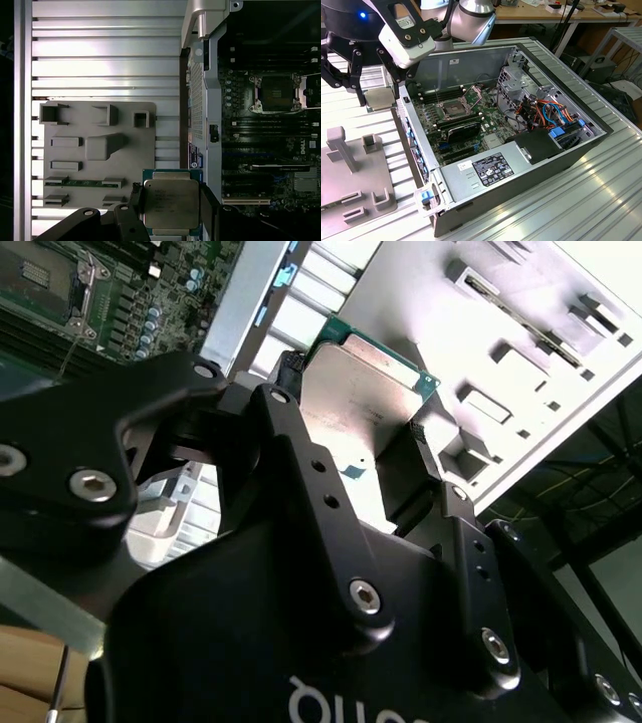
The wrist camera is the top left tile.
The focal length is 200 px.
how far pixel (239, 97) from the cpu at (171, 203)
No need to be exact. Answer: Around 276 millimetres, point to point.
how far pixel (314, 122) from pixel (143, 46)
No need to be exact. Answer: Around 346 millimetres, point to point.
how far pixel (178, 67) from pixel (233, 55)
No need to be exact. Answer: Around 104 millimetres, point to point.
how far pixel (172, 142) from pixel (54, 178)
No need to be exact. Answer: Around 232 millimetres, point to point.
Let me know the depth of the cpu at (171, 203). No need to be exact. Answer: That's 151 millimetres.
What's the distance to pixel (143, 46) from the camera position? No need to be exact. Answer: The camera is 390 millimetres from pixel (143, 46).
What's the depth to pixel (54, 178)? No need to be exact. Answer: Its depth is about 370 millimetres.
